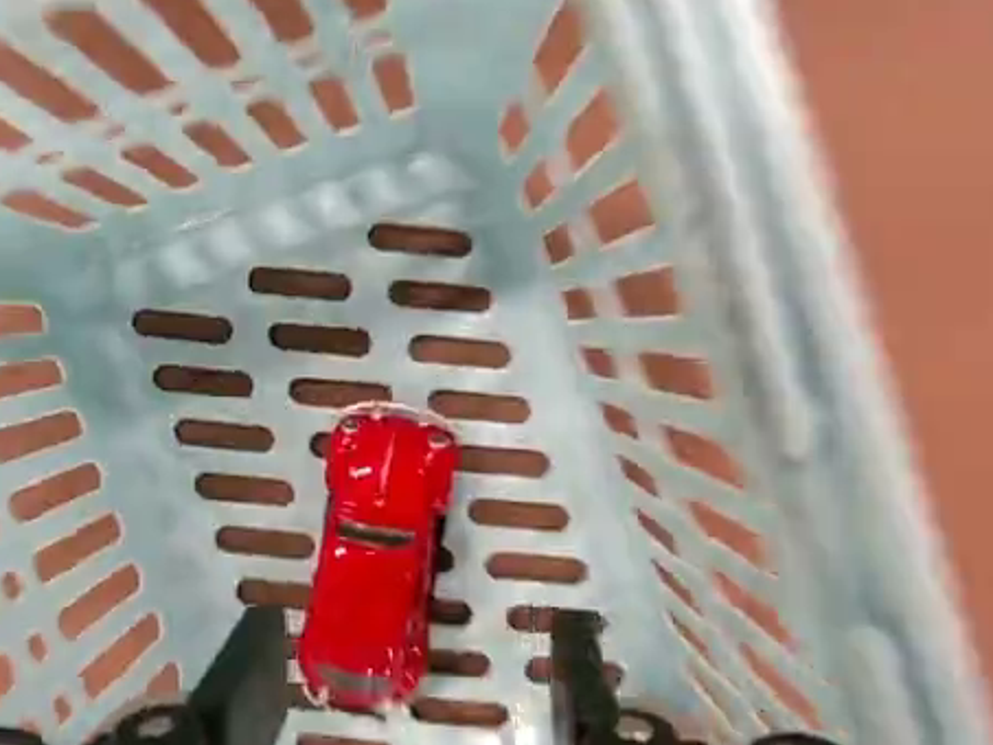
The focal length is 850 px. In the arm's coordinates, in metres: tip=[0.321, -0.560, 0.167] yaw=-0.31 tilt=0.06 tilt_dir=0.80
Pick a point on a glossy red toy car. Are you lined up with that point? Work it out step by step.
Glossy red toy car: at (382, 557)
Where the gripper would land: (438, 496)
Gap right in the image ≈ -0.018 m
Gap up in the image ≈ -0.018 m
Image right, in the arm's axes = (cos(yaw), sin(yaw)) = (cos(-0.31), sin(-0.31)) = (0.952, -0.305)
Image up, in the arm's axes = (-sin(yaw), cos(yaw)) = (0.305, 0.952)
Move = gap right * image right + gap up * image up = -0.018 * (0.952, -0.305) + (-0.018) * (0.305, 0.952) = (-0.023, -0.012) m
New position = tip + move = (0.321, -0.560) + (-0.023, -0.012) = (0.298, -0.572) m
Length of the move = sqrt((-0.023)^2 + (-0.012)^2) = 0.026 m
Lined up (within 0.02 m)? 0.026 >= 0.02, so no
